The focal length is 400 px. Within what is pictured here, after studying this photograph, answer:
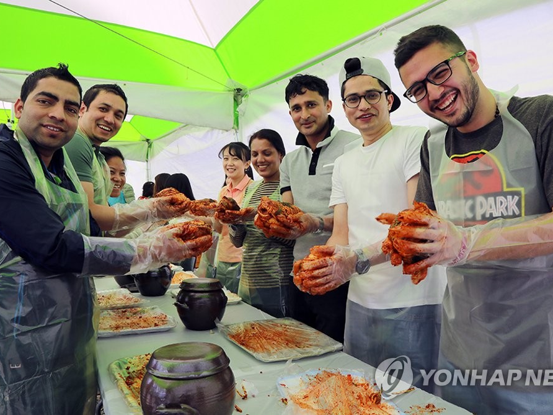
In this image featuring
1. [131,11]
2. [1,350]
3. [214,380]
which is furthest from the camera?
[131,11]

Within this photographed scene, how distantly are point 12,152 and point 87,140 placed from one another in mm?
1143

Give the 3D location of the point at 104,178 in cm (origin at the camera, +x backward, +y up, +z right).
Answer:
(-318, 23, -135)

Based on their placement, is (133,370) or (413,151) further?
(413,151)

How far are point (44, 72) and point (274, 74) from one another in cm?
280

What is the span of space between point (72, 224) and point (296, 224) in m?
1.23

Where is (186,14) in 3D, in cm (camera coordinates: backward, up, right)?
(-448, 216, -100)

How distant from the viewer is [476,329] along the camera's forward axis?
1571 millimetres

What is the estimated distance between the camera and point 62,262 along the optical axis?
164 centimetres

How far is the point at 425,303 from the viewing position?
2.11 meters

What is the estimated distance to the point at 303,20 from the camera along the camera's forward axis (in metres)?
3.54

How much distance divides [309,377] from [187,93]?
443cm

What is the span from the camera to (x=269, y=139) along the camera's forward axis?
353 centimetres

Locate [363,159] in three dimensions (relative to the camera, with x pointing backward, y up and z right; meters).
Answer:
(-2.37, 0.29, 0.52)

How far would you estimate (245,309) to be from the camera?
287 centimetres

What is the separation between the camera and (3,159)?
65.7 inches

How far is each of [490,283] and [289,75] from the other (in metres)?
3.30

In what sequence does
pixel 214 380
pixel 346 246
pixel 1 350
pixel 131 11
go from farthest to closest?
pixel 131 11 > pixel 346 246 > pixel 1 350 > pixel 214 380

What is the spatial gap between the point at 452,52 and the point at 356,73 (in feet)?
2.66

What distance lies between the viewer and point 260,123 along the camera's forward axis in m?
5.10

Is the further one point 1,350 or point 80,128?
point 80,128

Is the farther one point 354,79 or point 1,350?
point 354,79

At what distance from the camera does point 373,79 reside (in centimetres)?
232
